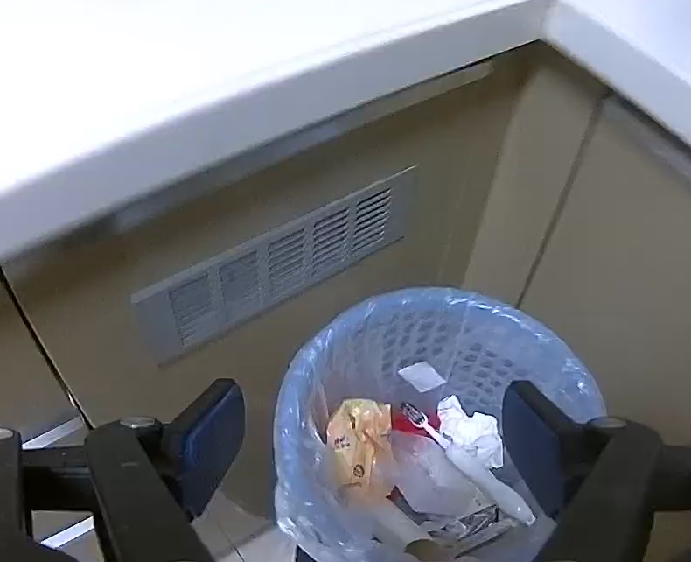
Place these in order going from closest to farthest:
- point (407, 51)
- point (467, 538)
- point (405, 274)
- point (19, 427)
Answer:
point (407, 51)
point (19, 427)
point (467, 538)
point (405, 274)

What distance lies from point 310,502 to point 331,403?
120 millimetres

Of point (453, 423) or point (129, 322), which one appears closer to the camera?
point (129, 322)

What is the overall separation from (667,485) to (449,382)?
514 millimetres

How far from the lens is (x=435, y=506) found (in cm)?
54.0

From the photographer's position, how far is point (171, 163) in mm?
307

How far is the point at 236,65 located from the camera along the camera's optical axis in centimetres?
31.8

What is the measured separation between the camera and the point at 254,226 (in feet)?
1.366

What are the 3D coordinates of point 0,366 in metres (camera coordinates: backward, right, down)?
(-0.352, -0.207, 0.054)

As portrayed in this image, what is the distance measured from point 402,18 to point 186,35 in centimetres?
12.4

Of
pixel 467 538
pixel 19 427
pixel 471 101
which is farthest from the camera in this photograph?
pixel 467 538

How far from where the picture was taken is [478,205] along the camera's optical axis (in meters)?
0.589

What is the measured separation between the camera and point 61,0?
1.186ft

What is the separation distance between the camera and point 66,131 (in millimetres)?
283

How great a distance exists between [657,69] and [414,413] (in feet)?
1.262

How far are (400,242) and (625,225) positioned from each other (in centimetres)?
18.6

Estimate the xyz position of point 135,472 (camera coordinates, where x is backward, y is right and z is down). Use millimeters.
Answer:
(-88, -30, 28)

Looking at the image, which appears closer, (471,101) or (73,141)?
(73,141)

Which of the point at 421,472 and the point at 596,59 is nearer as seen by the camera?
the point at 596,59

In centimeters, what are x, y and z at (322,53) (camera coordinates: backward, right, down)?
(-32.8, -1.3, -11.9)

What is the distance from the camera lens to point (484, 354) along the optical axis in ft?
1.849

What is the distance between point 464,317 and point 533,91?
0.195 metres

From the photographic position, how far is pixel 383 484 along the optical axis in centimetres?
52.9
